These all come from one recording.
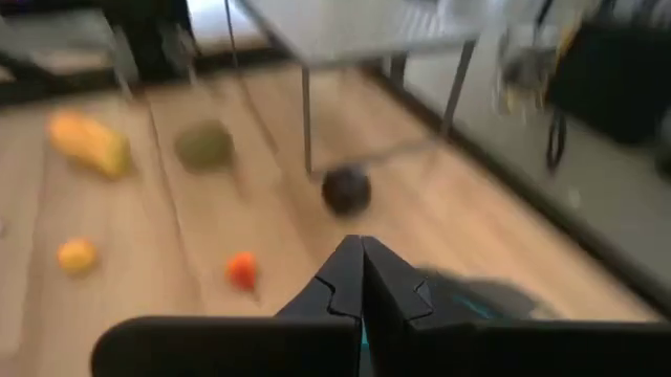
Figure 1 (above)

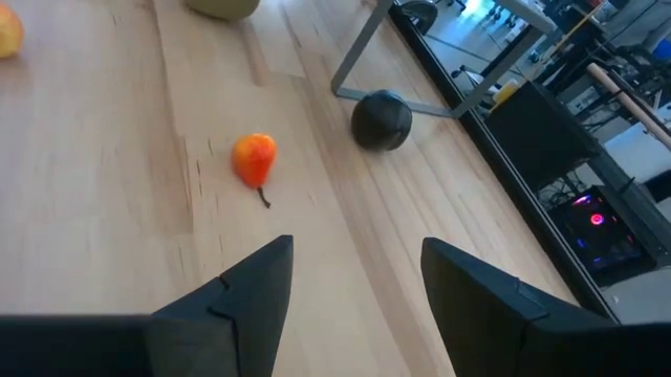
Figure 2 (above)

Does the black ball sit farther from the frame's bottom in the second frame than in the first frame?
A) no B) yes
B
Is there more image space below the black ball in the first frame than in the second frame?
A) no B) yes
A
